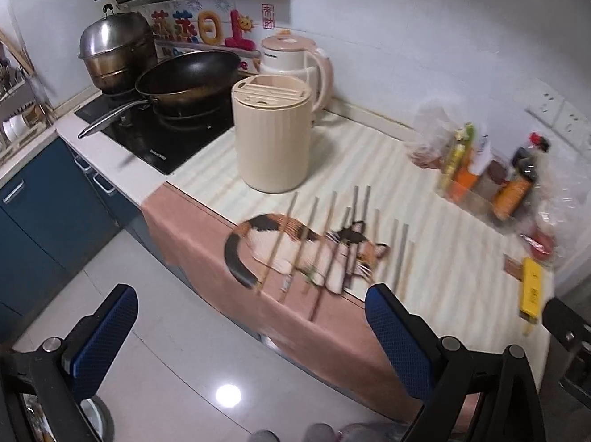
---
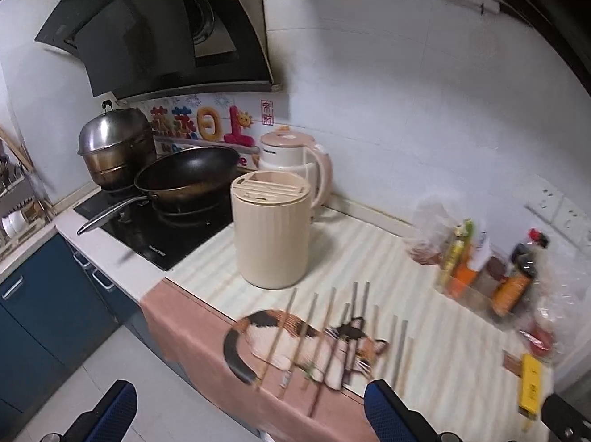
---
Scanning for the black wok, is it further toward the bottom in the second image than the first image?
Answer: Yes.
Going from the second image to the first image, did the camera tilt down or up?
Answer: Down.
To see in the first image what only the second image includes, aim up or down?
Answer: Up.
